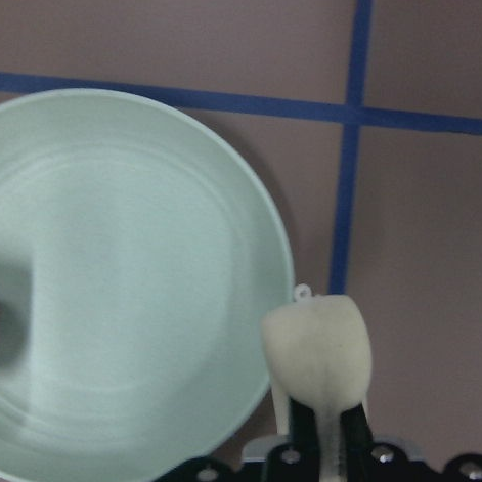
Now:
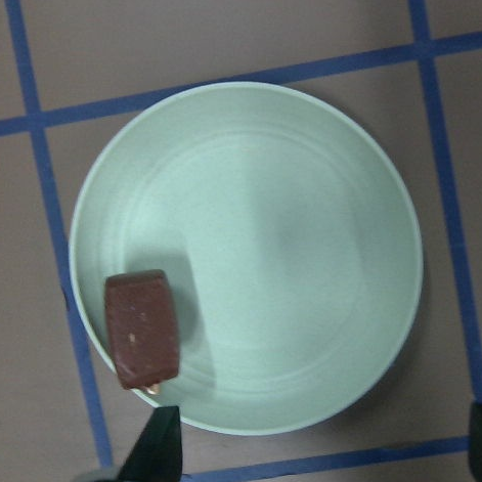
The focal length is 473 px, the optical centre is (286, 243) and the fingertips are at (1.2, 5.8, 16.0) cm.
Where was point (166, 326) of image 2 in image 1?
out of view
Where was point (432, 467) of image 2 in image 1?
out of view
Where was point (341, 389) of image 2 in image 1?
[167, 455]
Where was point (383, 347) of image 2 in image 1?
[222, 419]
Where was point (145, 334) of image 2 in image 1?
out of view
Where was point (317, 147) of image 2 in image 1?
[213, 188]
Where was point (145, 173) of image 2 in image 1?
[6, 167]
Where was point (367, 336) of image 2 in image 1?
[211, 402]
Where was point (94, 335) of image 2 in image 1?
out of view
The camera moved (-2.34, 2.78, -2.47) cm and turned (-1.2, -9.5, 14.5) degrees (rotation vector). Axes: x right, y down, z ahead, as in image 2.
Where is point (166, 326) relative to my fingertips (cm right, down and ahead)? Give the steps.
Same point in image 1: out of view, so can't triangulate
Estimated depth ≈ 25.3 cm
Right of the camera = (x - centre x) * depth / focal length = (166 - 286) * 25.3 / 473 = -6.4 cm
Down from the camera = (y - centre y) * depth / focal length = (326 - 243) * 25.3 / 473 = 4.4 cm
From the fingertips = (right, down, depth) - fingertips = (-6.4, 4.4, 25.3) - (1.2, 5.8, 16.0) = (-7.6, -1.4, 9.3) cm
Between the fingers? no
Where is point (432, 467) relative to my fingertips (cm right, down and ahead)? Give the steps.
Same point in image 1: out of view, so can't triangulate
Estimated depth ≈ 29.5 cm
Right of the camera = (x - centre x) * depth / focal length = (432 - 286) * 29.5 / 473 = 9.1 cm
Down from the camera = (y - centre y) * depth / focal length = (467 - 243) * 29.5 / 473 = 14.0 cm
From the fingertips = (right, down, depth) - fingertips = (9.1, 14.0, 29.5) - (1.2, 5.8, 16.0) = (7.9, 8.2, 13.5) cm
Between the fingers? no
